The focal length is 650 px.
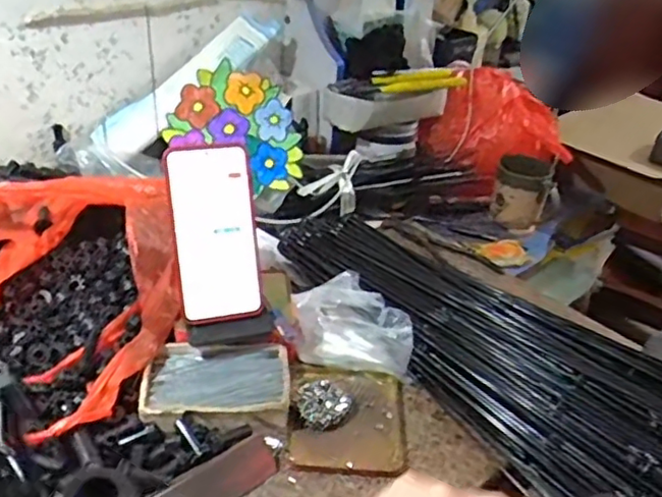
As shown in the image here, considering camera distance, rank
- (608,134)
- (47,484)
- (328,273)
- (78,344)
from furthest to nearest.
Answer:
(608,134)
(328,273)
(78,344)
(47,484)

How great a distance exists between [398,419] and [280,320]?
146 mm

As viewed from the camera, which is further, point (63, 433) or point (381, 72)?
point (381, 72)

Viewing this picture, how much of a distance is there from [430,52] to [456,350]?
631mm

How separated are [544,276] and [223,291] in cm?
69.7

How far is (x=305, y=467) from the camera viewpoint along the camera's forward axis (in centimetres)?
54.6

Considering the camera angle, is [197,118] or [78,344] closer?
[78,344]

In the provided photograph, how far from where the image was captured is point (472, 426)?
587mm

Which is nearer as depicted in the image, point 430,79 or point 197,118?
point 197,118

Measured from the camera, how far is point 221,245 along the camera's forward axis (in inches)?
24.10

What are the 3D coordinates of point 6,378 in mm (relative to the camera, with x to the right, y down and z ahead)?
(-277, 111, 550)

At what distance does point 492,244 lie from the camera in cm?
100.8

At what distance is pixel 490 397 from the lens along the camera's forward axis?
0.595 metres

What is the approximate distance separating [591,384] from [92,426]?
0.444 metres

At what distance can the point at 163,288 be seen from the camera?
63.1 centimetres

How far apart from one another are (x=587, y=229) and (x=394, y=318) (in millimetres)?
885

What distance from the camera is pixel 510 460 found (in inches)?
22.00

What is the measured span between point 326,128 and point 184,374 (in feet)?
1.747

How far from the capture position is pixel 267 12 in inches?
40.45

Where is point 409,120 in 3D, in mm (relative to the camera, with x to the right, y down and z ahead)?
(121, -195, 986)

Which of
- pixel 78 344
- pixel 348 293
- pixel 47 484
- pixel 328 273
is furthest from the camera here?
pixel 328 273

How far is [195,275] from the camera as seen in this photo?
1.983 feet

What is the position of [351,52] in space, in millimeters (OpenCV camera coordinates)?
(34, -321, 1057)
